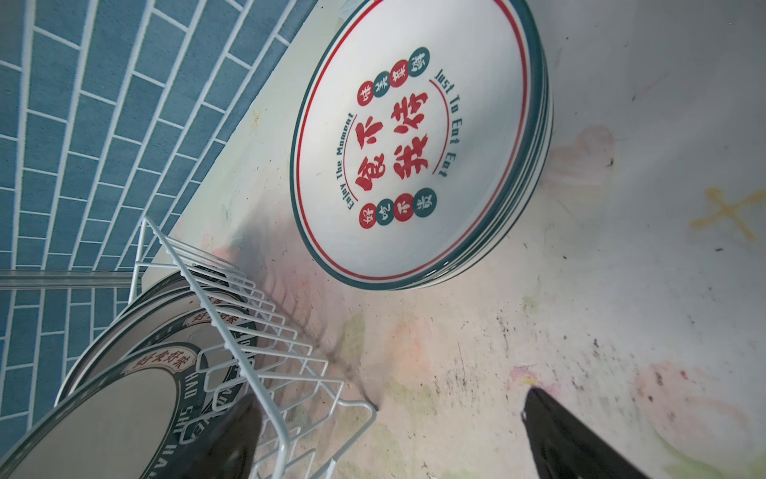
Q: How much should the claw move across and up or down to aim at the plate at (421,118)? (Unit: inches)
A: Right by 1.0 inches, then up by 3.2 inches
Q: how far in front of the tool tip is the plate at (421,118), along the approach
(Unit: inches)
A: About 5.6 inches
